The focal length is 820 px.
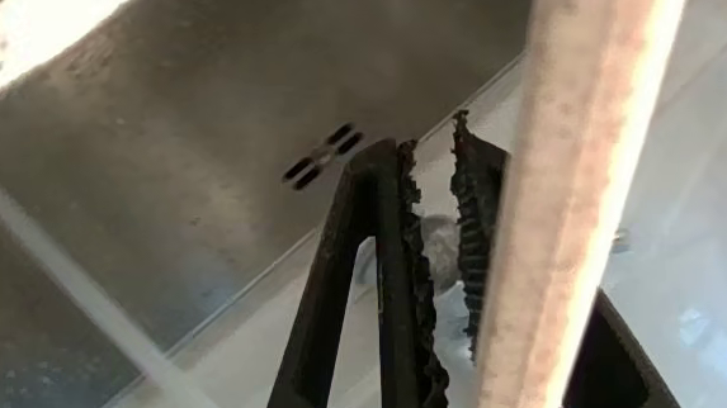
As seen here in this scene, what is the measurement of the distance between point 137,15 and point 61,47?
0.164ft

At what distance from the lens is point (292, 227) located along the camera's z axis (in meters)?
0.451

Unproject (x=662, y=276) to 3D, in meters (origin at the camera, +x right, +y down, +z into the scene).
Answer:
(0.192, 0.047, 0.526)

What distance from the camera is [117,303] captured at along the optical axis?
435 mm

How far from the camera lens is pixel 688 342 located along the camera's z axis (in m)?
0.506

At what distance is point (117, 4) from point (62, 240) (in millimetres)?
154

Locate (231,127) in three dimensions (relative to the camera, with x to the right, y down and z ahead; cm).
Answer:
(-7.9, -4.5, 47.5)

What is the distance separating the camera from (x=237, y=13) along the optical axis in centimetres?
50.4

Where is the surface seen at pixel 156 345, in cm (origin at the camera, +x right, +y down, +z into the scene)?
(-11.0, 7.4, 42.5)

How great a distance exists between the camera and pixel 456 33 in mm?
499

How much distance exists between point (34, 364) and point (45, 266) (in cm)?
5.4

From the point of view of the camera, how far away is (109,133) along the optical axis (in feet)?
1.554

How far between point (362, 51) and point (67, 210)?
19.6 cm

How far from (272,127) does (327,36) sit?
7.0 cm

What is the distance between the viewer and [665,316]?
513mm

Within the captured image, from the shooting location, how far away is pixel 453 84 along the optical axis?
486mm

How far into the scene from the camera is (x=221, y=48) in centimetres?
49.5
